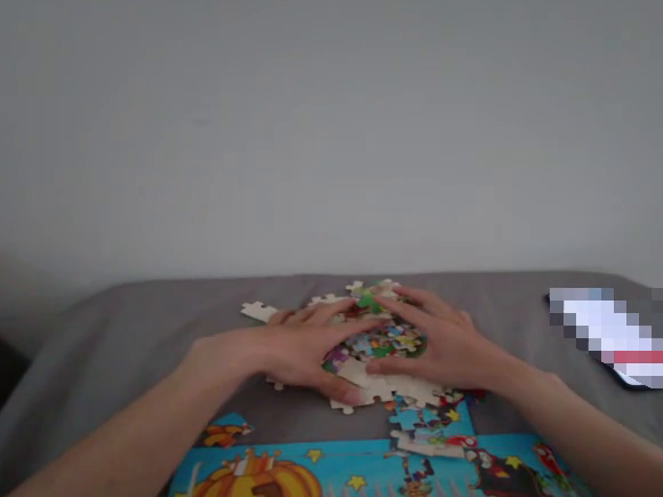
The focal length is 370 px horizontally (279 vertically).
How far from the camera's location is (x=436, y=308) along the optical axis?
346mm

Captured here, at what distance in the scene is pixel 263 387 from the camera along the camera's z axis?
0.30 meters

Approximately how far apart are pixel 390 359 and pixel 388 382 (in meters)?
0.03

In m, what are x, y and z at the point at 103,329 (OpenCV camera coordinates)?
(-0.226, 0.108, 0.356)

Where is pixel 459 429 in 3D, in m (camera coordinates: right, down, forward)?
(0.103, 0.194, 0.269)

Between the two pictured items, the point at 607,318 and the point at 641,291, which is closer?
the point at 607,318

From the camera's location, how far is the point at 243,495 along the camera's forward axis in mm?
221

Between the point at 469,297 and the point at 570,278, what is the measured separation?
6.40 inches

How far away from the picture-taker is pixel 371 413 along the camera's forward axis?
28.8 centimetres

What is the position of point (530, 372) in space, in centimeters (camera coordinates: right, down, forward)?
(16.4, 13.5, 28.2)

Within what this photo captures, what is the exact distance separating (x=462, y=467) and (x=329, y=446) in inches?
4.01

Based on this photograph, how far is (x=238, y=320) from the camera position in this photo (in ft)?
1.25

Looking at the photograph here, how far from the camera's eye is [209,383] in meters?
0.22

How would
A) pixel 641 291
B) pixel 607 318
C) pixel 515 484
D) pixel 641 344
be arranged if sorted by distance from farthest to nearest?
pixel 641 291 > pixel 607 318 > pixel 641 344 > pixel 515 484

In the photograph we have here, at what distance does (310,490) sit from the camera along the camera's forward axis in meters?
0.23

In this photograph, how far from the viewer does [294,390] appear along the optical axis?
301 millimetres

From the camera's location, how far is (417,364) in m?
0.30

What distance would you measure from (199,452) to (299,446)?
0.245ft

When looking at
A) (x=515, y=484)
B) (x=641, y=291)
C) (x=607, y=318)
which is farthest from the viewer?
(x=641, y=291)

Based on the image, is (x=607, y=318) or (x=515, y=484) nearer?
(x=515, y=484)

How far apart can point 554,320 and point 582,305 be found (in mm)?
39

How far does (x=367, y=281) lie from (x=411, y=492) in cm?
27.8
